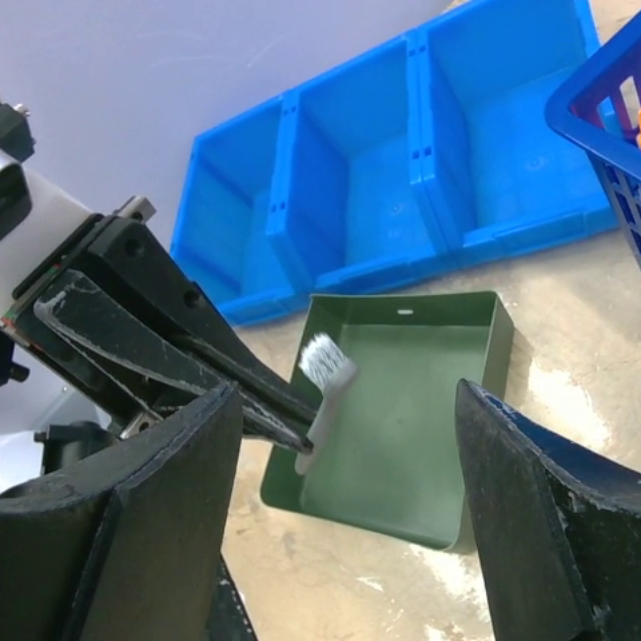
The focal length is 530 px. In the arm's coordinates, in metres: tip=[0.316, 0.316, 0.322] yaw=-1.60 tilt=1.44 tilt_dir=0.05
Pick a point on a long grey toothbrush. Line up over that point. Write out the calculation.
Long grey toothbrush: pixel (323, 363)
Where the gripper would land: (558, 543)
Error right in the picture ~ -0.007 m
Error up in the picture ~ 0.010 m
Picture right, in the arm's axes = (cos(yaw), sin(yaw)) = (cos(-1.60), sin(-1.60)) = (-0.029, -1.000)
Picture up, in the arm's axes = (-sin(yaw), cos(yaw)) = (1.000, -0.029)
Move = error right * picture right + error up * picture up = -0.007 * (-0.029, -1.000) + 0.010 * (1.000, -0.029) = (0.010, 0.007) m
New position = tip + move = (0.316, 0.316) + (0.010, 0.007) = (0.326, 0.323) m
Distance to move = sqrt(0.010**2 + 0.007**2) = 0.012 m
Lined up to begin with (within 0.02 m)? 0.012 < 0.02, so yes
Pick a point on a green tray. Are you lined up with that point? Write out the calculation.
Green tray: pixel (386, 474)
Where the gripper would land: (558, 543)
Error right in the picture ~ -0.134 m
Error up in the picture ~ 0.066 m
Picture right, in the arm's axes = (cos(yaw), sin(yaw)) = (cos(-1.60), sin(-1.60)) = (-0.029, -1.000)
Picture up, in the arm's axes = (-sin(yaw), cos(yaw)) = (1.000, -0.029)
Move = error right * picture right + error up * picture up = -0.134 * (-0.029, -1.000) + 0.066 * (1.000, -0.029) = (0.070, 0.132) m
New position = tip + move = (0.316, 0.316) + (0.070, 0.132) = (0.386, 0.448) m
Distance to move = sqrt(0.070**2 + 0.132**2) = 0.149 m
Lined up (within 0.02 m)? 0.149 >= 0.02, so no
